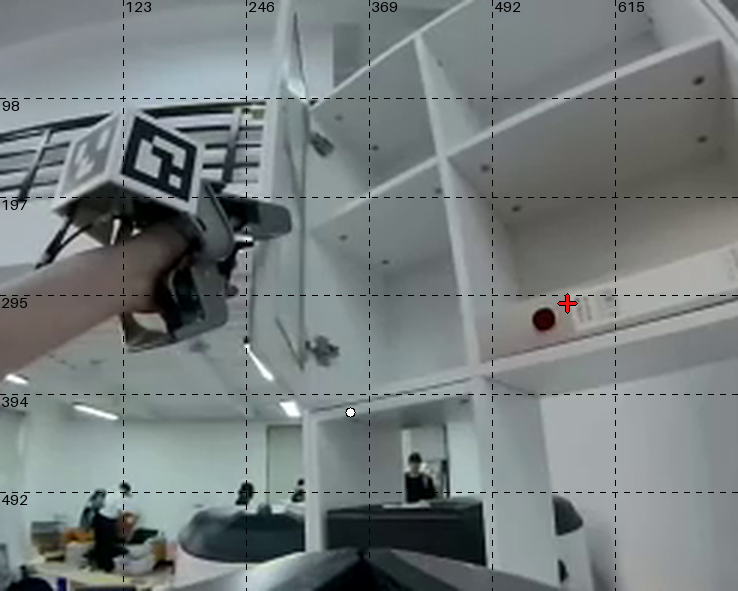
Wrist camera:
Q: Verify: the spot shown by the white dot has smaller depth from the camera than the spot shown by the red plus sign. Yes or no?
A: No
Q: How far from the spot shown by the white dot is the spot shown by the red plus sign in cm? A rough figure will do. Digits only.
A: 32
